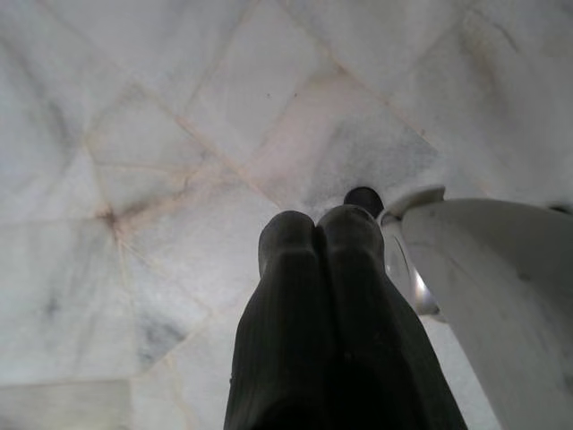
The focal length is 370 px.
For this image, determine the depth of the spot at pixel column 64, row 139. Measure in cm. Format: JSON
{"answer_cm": 65.2}

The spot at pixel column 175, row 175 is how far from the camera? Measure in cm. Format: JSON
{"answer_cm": 63.8}

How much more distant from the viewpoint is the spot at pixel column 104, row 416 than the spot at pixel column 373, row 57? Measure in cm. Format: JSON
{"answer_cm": 11.4}

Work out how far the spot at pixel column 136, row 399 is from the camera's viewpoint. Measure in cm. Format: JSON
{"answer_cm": 69.1}

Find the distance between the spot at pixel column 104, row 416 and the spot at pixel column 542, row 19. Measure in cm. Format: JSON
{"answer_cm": 102.9}

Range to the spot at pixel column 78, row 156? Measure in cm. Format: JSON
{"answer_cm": 65.2}

